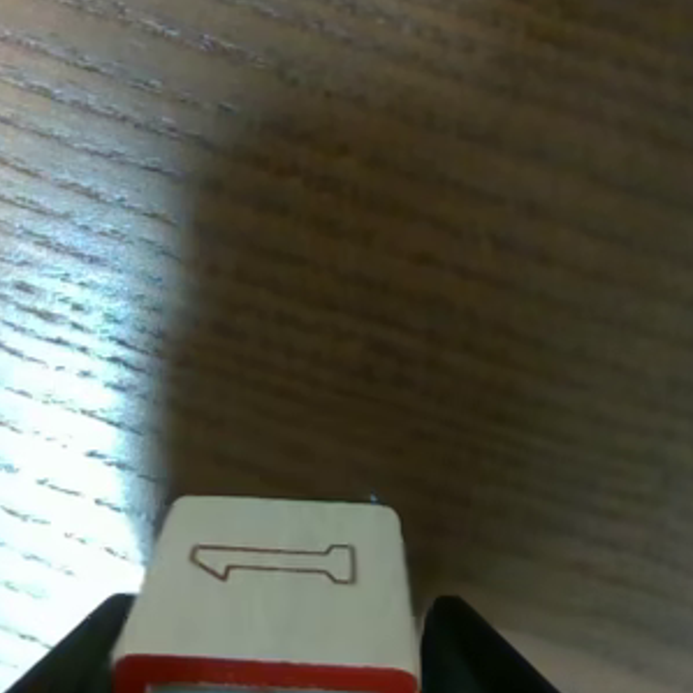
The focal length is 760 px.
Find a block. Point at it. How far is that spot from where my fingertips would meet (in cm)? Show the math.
Where the fingertips would meet: at (271, 634), depth ≈ 9.5 cm
Block: at (265, 652), depth ≈ 7.2 cm
Ahead = object depth - fingertip depth = 7.2 - 9.5 = -2.3 cm
Right of the fingertips ≈ 0.0 cm
Down from the fingertips ≈ -0.6 cm
Straight-line distance = √(ahead² + right² + down²) = √((-2.3)² + 0.0² + (-0.6)²) = 2.4 cm
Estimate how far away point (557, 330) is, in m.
0.087
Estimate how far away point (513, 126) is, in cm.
8.0
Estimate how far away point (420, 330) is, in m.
0.088
